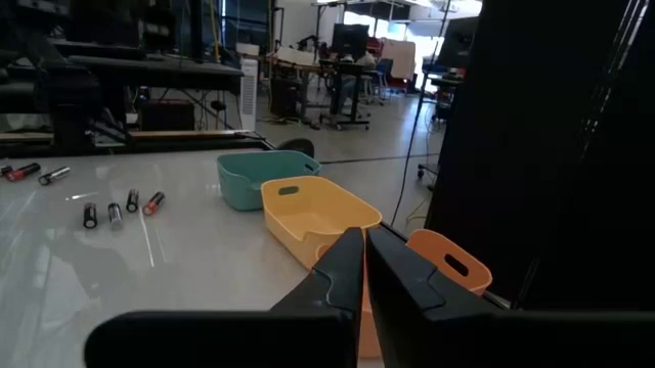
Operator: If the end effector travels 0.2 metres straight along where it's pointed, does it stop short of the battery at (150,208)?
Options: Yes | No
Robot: Yes
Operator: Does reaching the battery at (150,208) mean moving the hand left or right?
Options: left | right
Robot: left
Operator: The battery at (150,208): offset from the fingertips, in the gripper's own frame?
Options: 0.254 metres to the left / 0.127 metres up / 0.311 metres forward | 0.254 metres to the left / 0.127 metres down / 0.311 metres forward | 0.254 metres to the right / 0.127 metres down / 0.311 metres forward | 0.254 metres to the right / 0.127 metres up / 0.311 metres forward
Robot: 0.254 metres to the left / 0.127 metres down / 0.311 metres forward
